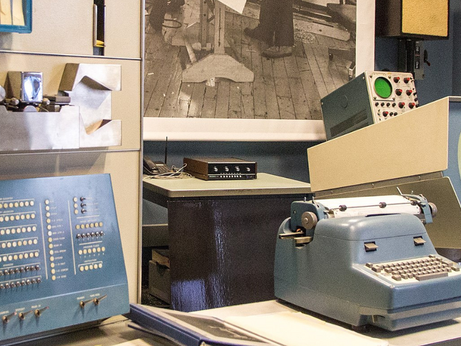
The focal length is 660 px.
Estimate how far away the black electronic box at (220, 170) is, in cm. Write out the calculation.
Opposite edges: (183, 168), (257, 168)
True span ≈ 28.4 cm
Span in pixels = 257 - 183 = 74 px
Distance = focal length × true span / span in pixels = 660 × 28.4 / 74 = 253.3 cm
